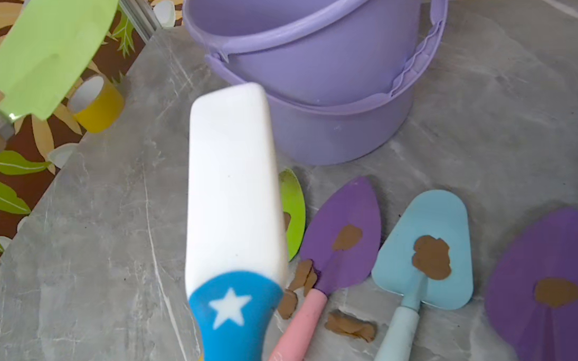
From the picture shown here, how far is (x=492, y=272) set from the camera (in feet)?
1.00

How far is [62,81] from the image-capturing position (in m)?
0.17

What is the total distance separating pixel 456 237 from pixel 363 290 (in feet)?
0.27

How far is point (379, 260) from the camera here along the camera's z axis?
1.061 feet

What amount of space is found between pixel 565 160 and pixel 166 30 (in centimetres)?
66.5

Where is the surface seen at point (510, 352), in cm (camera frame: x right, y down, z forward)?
(15.2, 11.4, 27.2)

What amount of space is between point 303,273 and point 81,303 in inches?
11.60

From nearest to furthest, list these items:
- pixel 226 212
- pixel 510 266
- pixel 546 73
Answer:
pixel 226 212 → pixel 510 266 → pixel 546 73

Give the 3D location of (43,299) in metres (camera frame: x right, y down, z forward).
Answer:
(-0.342, 0.153, 0.430)

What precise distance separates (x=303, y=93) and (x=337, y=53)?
1.53 inches

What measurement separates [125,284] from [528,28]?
50.9cm

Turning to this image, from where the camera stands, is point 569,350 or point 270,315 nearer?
point 270,315

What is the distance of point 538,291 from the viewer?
0.28 meters

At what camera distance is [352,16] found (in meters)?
0.26

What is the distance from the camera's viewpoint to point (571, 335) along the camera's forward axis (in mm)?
266

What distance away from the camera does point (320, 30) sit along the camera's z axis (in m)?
0.26

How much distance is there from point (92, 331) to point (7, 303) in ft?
0.64

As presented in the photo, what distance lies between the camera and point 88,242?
463mm

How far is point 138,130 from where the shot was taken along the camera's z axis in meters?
0.57

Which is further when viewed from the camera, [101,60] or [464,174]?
[101,60]

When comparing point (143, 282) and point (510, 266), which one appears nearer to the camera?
point (510, 266)

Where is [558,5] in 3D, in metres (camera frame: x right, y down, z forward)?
(0.264, -0.161, 0.434)

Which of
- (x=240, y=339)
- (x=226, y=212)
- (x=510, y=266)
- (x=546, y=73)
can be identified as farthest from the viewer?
(x=546, y=73)
